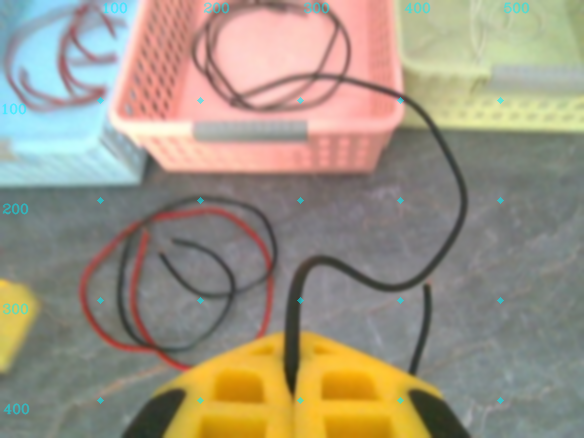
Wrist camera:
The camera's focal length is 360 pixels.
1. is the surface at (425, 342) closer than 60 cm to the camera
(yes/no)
Yes
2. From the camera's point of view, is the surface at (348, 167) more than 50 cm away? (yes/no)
No
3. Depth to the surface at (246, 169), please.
31.6 cm
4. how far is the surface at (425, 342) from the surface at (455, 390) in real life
3.6 cm
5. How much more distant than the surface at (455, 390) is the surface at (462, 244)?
4.0 cm
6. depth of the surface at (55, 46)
40.2 cm
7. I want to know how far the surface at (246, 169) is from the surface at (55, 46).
28.9 cm
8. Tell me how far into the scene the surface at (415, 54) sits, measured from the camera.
36.1 cm
